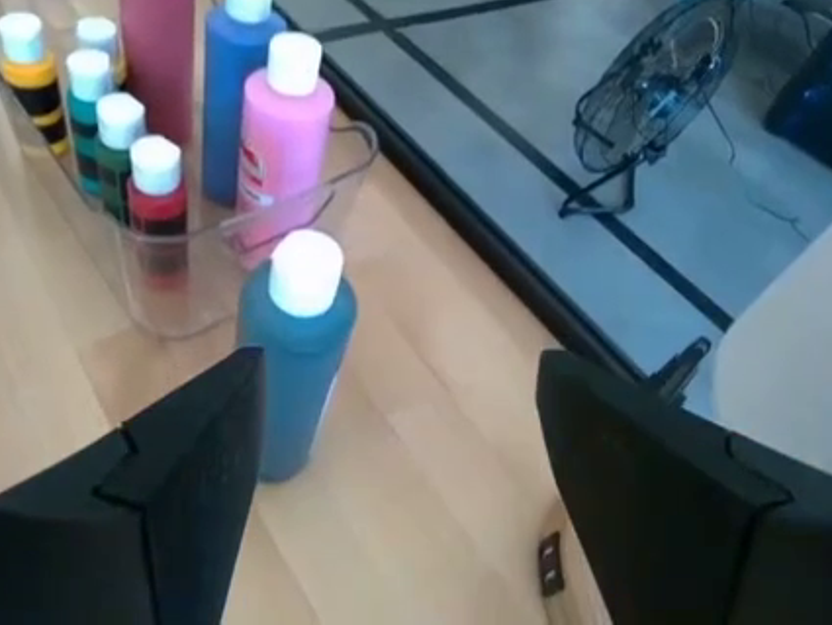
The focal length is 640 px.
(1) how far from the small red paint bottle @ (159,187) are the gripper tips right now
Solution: 0.28 m
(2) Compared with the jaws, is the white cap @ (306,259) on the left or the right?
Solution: left
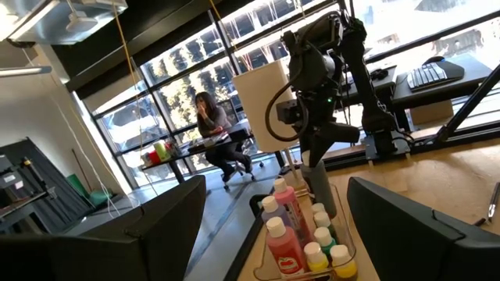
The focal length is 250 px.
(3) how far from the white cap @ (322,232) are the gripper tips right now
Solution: 0.38 m
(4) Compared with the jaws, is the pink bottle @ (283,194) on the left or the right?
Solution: right
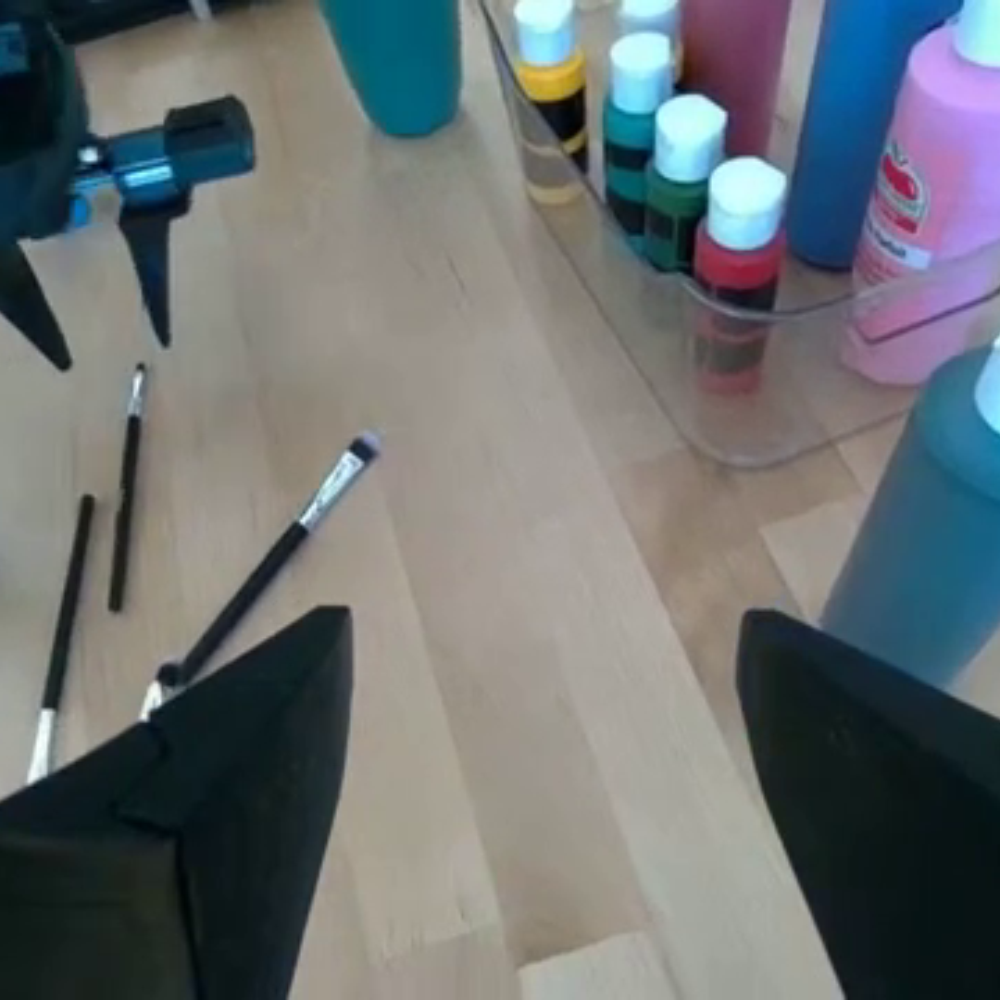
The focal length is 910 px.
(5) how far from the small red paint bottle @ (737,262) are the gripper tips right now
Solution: 0.27 m
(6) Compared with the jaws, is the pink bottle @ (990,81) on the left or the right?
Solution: right
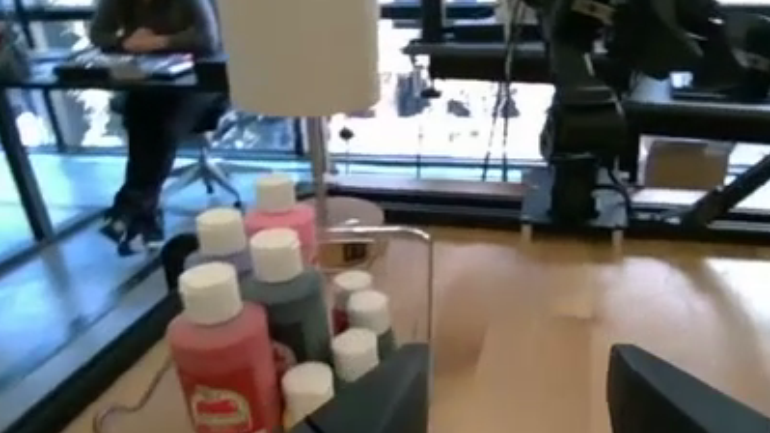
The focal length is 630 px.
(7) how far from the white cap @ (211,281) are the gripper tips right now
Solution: 0.24 m
